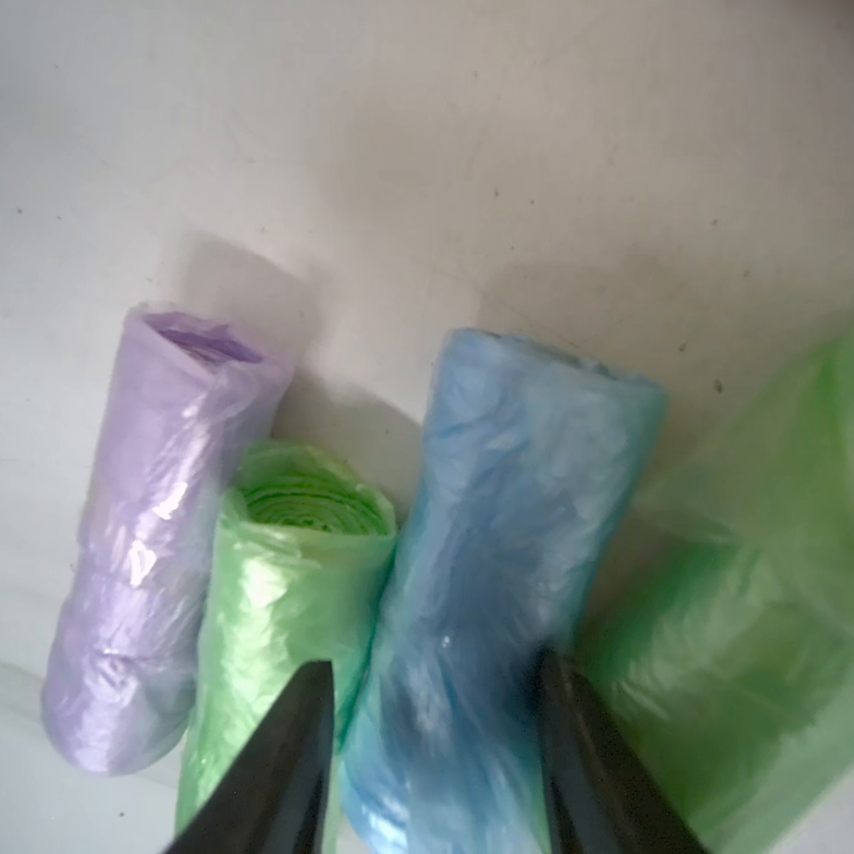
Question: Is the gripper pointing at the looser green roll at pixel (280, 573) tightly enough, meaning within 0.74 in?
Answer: nope

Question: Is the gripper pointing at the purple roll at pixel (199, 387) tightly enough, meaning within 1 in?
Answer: nope

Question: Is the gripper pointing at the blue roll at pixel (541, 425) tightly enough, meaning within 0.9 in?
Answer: nope

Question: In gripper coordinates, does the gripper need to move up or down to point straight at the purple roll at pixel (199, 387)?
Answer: up

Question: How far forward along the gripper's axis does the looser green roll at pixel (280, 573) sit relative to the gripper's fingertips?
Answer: 1.3 cm

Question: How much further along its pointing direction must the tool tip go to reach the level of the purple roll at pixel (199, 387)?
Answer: 3.0 cm

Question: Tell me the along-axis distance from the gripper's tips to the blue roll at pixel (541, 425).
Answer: 1.2 cm

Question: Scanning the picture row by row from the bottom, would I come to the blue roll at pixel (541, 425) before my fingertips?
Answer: nope

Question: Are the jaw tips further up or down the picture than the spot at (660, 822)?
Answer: up

